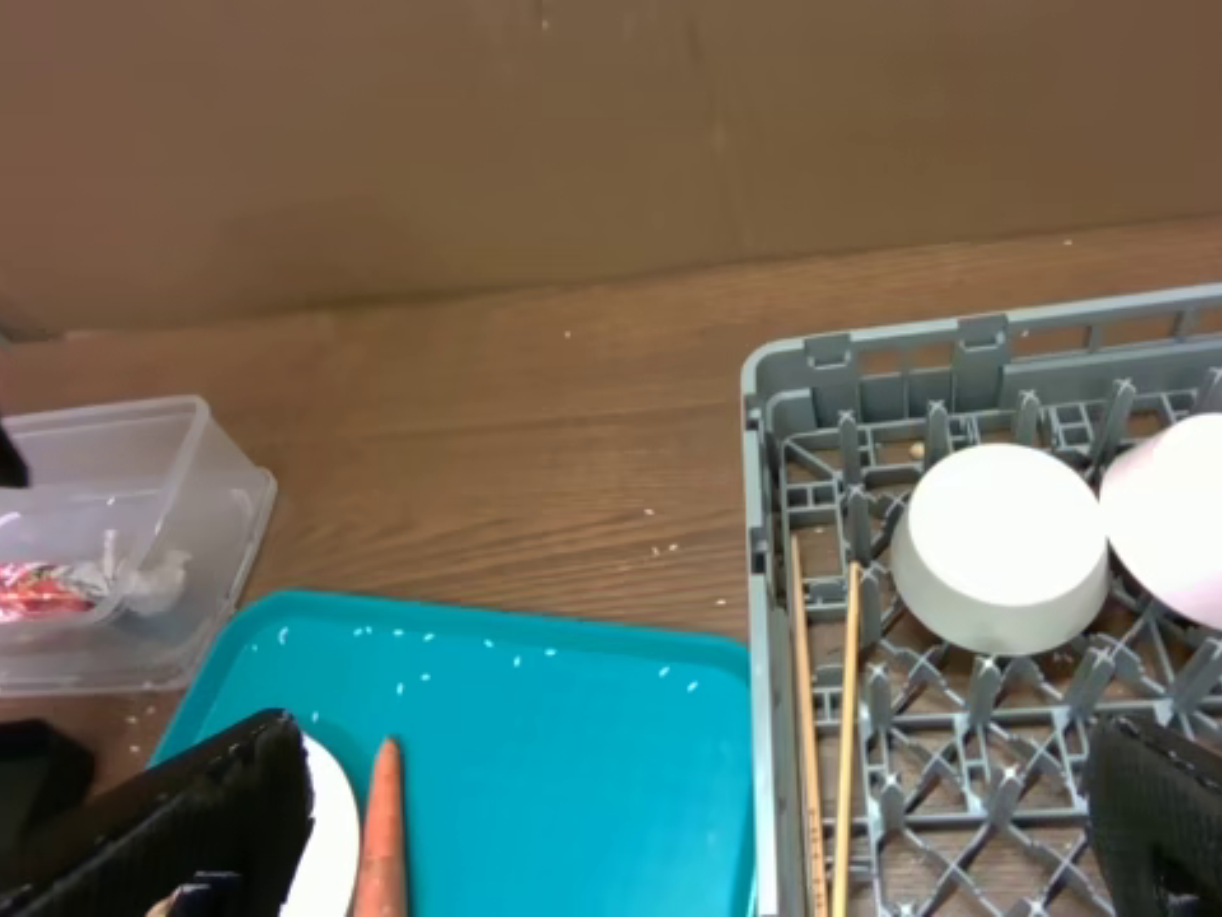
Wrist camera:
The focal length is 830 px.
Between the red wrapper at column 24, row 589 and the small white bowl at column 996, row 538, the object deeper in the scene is the red wrapper.
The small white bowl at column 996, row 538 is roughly 10.8 centimeters across.
